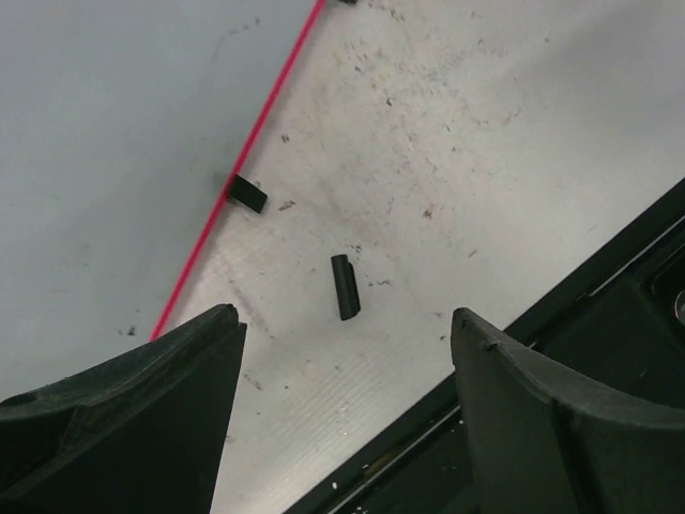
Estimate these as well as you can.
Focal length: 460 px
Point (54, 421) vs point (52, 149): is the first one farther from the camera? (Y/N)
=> N
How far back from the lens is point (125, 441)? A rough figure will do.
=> 3 in
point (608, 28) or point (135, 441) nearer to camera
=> point (135, 441)
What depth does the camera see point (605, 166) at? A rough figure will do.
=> 14 in
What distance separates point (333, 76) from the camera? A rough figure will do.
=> 13 in
